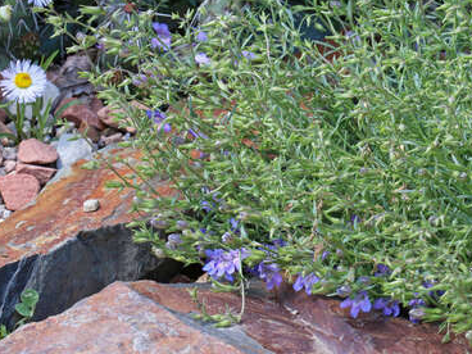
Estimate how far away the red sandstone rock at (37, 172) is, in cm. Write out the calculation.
Edges: (15, 164), (52, 177)
True size ≈ 14.3 cm
Size in the image = sqrt((52 - 15)^2 + (177 - 164)^2) = 39 px
Focal length ≈ 880 px
Depth = focal length * true size / size in the image = 880 * 14.3 / 39 = 322.7 cm
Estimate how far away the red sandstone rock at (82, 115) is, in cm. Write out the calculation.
Edges: (61, 101), (103, 127)
True size ≈ 19.8 cm
Size in the image = sqrt((103 - 61)^2 + (127 - 101)^2) = 49 px
Depth = focal length * true size / size in the image = 880 * 19.8 / 49 = 355.6 cm
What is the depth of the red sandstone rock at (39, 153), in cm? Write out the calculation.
Edges: (16, 150), (57, 153)
True size ≈ 15.0 cm
Size in the image = sqrt((57 - 16)^2 + (153 - 150)^2) = 41 px
Depth = focal length * true size / size in the image = 880 * 15.0 / 41 = 322.0 cm
